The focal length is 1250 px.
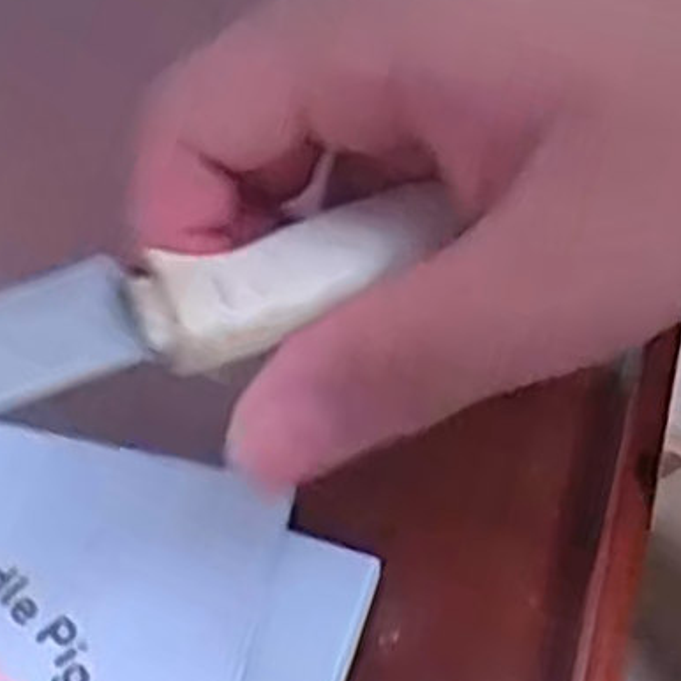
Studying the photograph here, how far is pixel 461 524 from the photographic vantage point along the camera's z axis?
0.25 m

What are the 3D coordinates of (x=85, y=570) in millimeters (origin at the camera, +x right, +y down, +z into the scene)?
(-45, 40, 228)

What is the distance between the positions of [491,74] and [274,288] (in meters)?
0.04

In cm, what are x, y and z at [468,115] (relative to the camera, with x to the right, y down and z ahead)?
(1.8, -3.2, 17.7)

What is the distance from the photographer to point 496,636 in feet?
0.82

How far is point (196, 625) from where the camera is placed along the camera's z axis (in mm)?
222

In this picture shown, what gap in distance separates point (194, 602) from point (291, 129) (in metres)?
0.09

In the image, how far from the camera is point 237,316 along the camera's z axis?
0.597ft

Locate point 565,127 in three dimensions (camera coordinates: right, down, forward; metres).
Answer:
(0.032, -0.030, 0.175)

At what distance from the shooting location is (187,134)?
0.618 ft

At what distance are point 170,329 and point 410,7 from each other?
0.189 ft

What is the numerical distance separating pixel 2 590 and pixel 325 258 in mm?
86

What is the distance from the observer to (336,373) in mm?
178

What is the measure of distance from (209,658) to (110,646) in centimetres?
1.7

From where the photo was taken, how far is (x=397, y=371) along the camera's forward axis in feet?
0.58

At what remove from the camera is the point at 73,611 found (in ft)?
0.73

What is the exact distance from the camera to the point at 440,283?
17.4 centimetres
